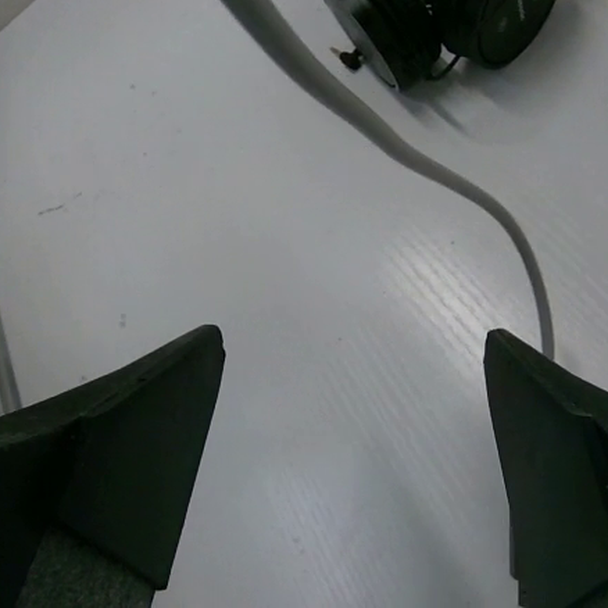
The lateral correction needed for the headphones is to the right.
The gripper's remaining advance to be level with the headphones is 7 inches.
